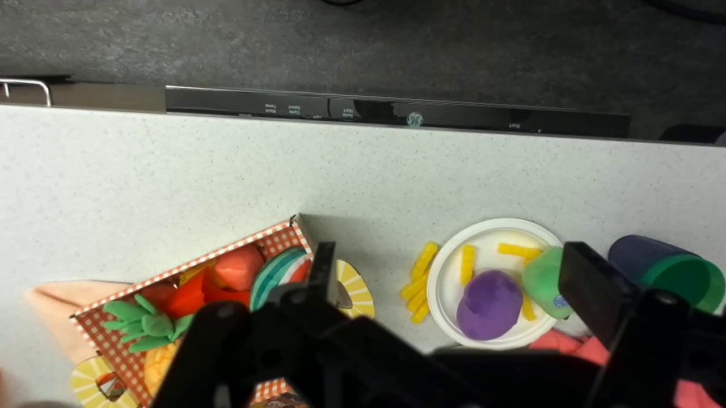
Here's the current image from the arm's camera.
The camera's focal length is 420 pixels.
1. What is the Euclidean distance between the white plate at (435, 294) and the spot at (8, 319), in centimetres? Use a full sentence.
In the real scene, the white plate at (435, 294) and the spot at (8, 319) are separated by 56.7 cm, point to point.
2. Checking: how far is the green toy at (541, 280) from the spot at (48, 270), in centimetres? Use a full sentence.
Going straight from the green toy at (541, 280) to the spot at (48, 270) covers 60.6 cm.
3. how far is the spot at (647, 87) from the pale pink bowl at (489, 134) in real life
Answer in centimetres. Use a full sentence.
The camera can't see the pale pink bowl from here.
